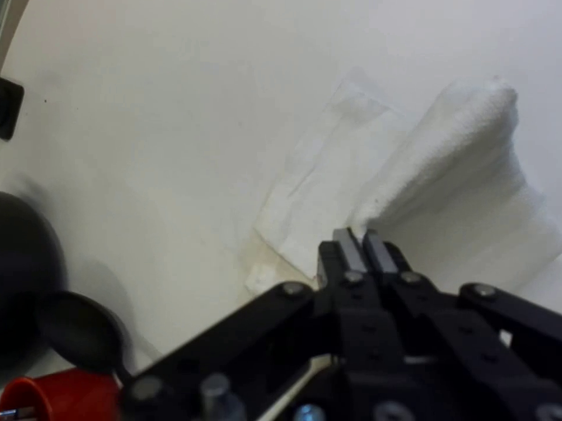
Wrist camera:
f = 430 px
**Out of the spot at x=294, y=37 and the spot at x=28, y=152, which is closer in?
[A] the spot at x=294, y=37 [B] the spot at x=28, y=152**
[A]

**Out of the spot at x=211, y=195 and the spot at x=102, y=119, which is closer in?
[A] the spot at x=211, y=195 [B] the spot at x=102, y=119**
[A]

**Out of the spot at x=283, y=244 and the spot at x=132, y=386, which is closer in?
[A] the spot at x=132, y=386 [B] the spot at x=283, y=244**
[A]

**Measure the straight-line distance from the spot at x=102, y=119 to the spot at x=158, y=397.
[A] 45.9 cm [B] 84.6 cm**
[A]

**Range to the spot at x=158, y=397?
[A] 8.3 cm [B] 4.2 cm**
[A]

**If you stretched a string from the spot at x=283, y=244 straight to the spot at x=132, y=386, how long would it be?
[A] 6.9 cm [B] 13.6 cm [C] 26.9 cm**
[C]

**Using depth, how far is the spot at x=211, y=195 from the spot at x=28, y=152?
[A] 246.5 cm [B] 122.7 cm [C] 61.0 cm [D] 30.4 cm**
[D]

